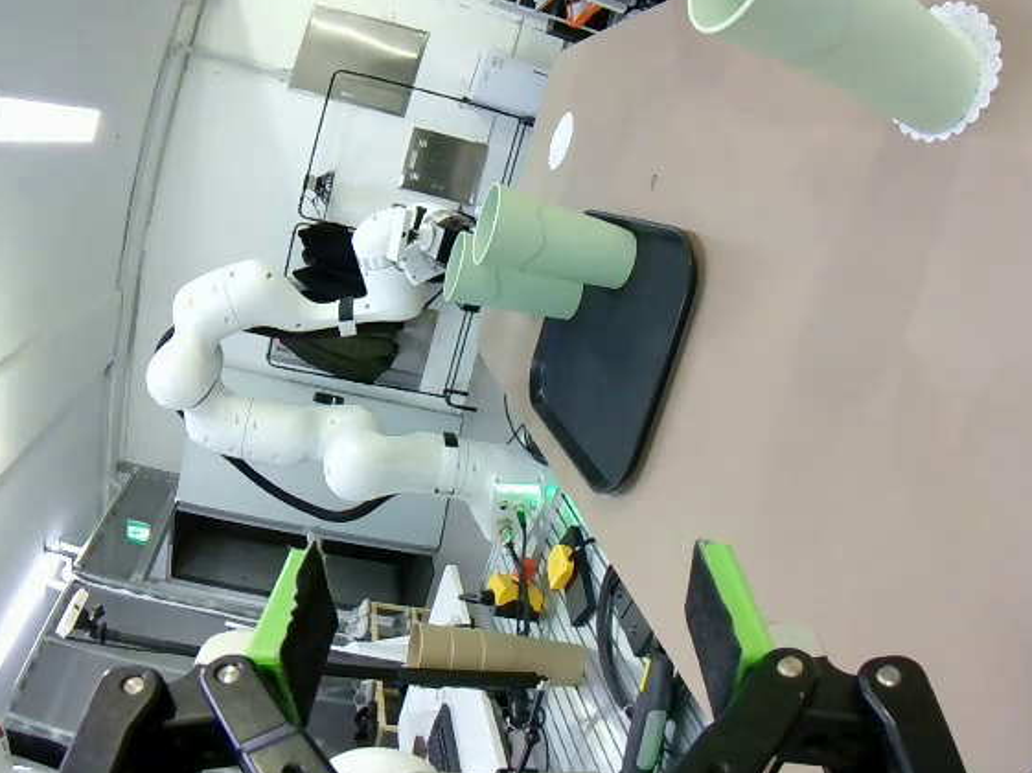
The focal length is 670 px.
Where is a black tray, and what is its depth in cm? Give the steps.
Location: (602, 367)
Edges: (571, 459), (648, 222)
Apparent size = √((648 - 571)² + (459 - 222)²) = 249 px
Physical size ≈ 26.5 cm
Depth = focal length × physical size / apparent size = 670 × 26.5 / 249 = 71.3 cm
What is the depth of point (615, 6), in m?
2.803
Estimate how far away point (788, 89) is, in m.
0.466
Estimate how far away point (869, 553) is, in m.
0.320
